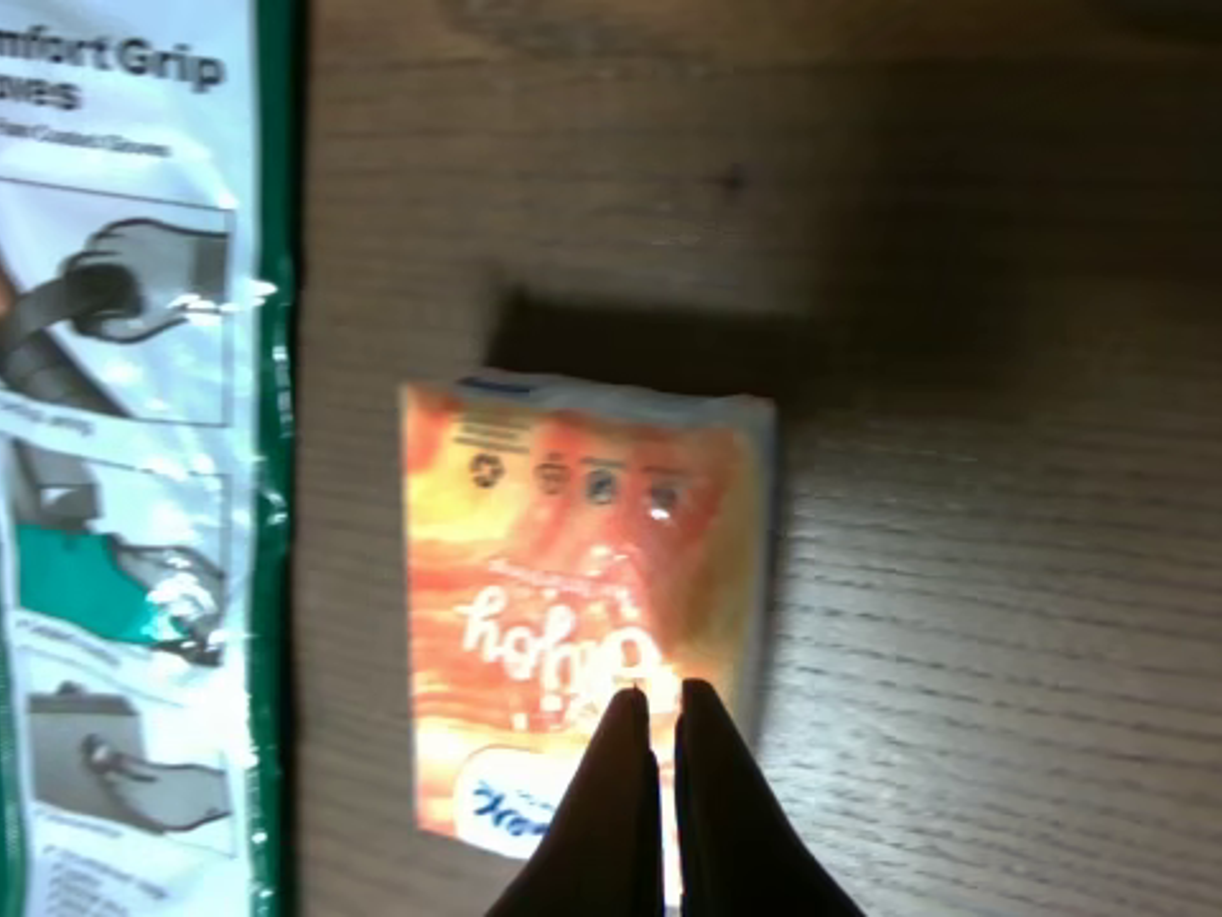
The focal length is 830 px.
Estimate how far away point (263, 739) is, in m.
0.164
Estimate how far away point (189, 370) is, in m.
0.144
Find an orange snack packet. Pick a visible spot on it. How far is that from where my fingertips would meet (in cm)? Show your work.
Where the fingertips would meet: at (642, 758), depth ≈ 9.5 cm
Orange snack packet: at (586, 487), depth ≈ 11.4 cm
Ahead = object depth - fingertip depth = 11.4 - 9.5 = 1.9 cm
Right of the fingertips ≈ -0.8 cm
Down from the fingertips ≈ -3.0 cm
Total distance = √(ahead² + right² + down²) = √(1.9² + (-0.8)² + (-3.0)²) = 3.6 cm
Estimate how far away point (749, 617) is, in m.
0.118
